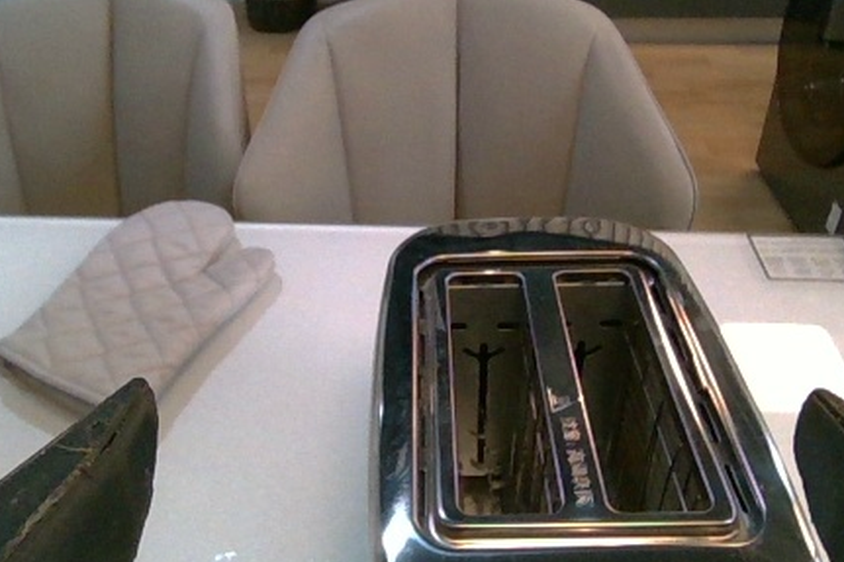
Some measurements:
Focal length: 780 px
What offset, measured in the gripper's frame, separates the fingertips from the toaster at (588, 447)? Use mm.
right 59, down 146, forward 140
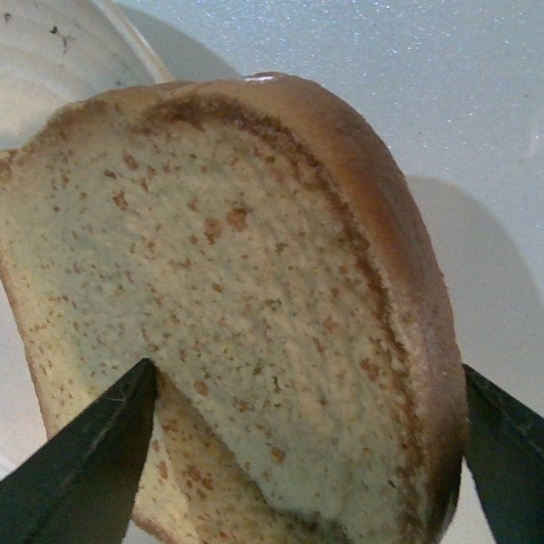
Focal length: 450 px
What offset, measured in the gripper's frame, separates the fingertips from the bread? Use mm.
left 12, up 25, back 9
